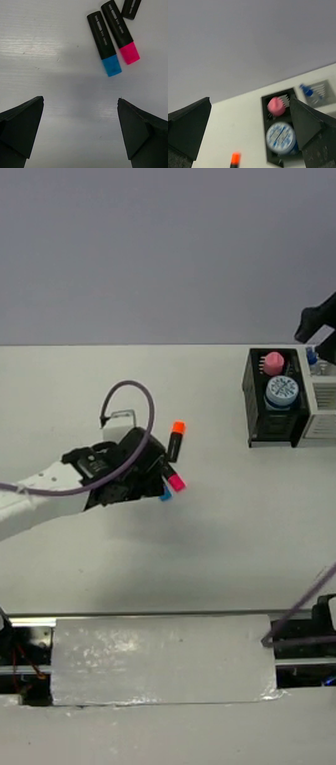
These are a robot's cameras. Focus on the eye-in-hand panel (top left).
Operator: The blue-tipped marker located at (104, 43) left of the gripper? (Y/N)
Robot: N
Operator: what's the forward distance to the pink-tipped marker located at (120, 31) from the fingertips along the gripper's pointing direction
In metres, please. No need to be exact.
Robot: 0.12 metres
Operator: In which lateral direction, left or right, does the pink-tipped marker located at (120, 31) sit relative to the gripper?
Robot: Right
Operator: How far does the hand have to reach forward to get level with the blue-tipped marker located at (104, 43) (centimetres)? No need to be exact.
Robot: 11 centimetres
